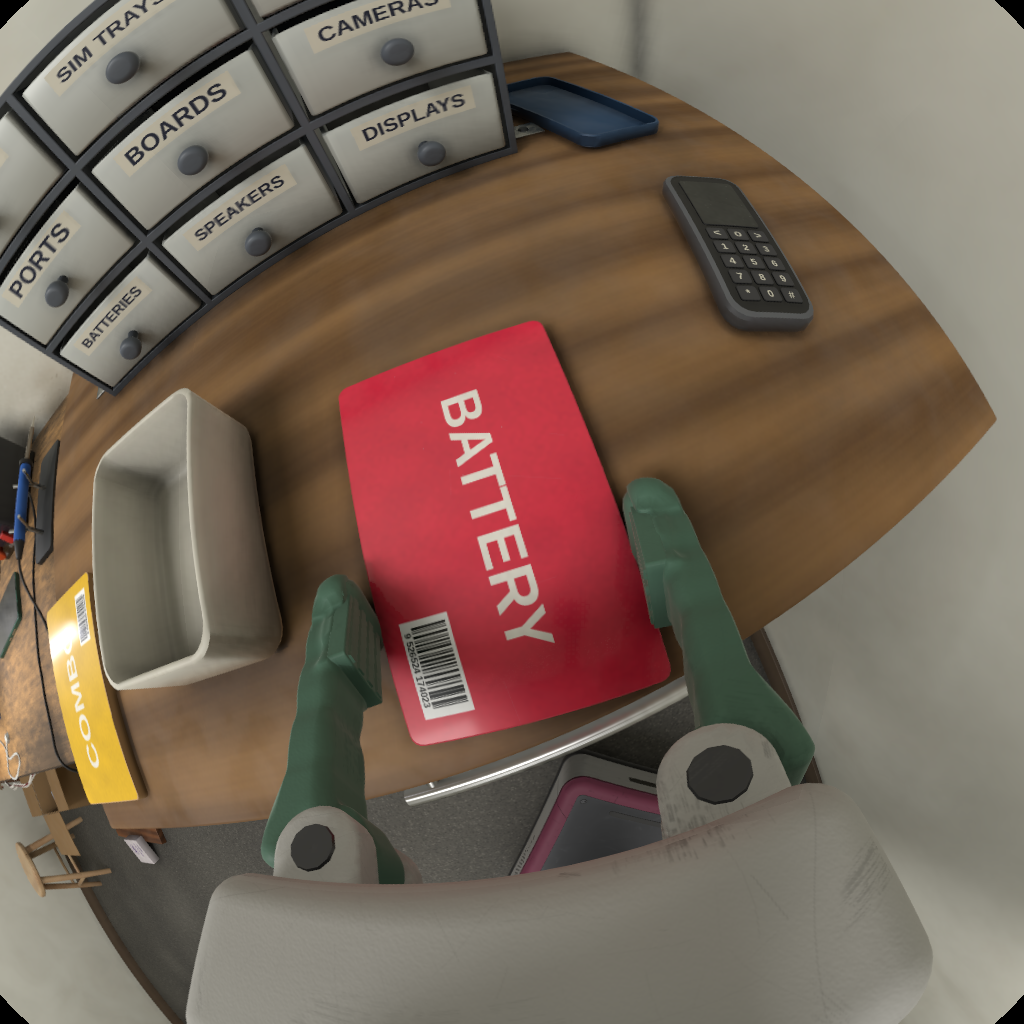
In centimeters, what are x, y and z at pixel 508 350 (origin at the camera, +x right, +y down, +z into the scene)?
(-0.1, -6.2, 15.4)

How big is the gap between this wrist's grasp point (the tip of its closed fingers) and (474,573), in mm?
7

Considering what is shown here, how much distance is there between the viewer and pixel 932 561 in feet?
0.938

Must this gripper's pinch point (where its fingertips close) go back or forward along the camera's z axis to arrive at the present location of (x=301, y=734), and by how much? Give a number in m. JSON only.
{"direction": "back", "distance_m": 0.058}

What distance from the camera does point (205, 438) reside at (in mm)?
133

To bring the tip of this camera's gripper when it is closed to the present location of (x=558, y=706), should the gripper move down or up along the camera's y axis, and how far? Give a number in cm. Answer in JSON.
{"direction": "down", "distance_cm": 4.3}

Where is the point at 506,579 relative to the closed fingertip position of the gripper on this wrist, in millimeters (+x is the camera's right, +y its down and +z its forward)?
(4, 4, -1)

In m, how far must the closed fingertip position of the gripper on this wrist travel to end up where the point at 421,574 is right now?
0.025

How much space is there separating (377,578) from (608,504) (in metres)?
0.082

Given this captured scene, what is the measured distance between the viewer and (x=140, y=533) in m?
0.154

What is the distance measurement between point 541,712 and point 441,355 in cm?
13.4

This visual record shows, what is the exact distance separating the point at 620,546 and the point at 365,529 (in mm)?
87

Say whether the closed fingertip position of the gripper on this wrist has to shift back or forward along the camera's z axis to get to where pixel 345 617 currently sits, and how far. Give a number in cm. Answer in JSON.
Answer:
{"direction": "back", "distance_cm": 2.1}

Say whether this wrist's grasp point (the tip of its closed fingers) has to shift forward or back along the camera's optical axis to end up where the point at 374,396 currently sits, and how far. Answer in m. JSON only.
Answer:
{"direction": "forward", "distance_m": 0.023}

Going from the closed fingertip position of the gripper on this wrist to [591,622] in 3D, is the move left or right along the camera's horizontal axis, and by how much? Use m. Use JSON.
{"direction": "right", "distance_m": 0.030}

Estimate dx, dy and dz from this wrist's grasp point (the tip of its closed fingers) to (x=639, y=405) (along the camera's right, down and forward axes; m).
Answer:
(0.053, -0.058, 0.016)

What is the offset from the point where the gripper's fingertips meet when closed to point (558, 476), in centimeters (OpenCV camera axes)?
(2.1, -3.0, 0.5)

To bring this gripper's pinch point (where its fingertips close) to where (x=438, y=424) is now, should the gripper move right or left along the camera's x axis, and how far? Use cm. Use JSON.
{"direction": "left", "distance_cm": 2.1}

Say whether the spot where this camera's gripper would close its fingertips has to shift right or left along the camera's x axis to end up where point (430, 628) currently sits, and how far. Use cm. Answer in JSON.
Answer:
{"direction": "left", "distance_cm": 2.1}

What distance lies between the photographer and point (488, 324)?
0.168 meters
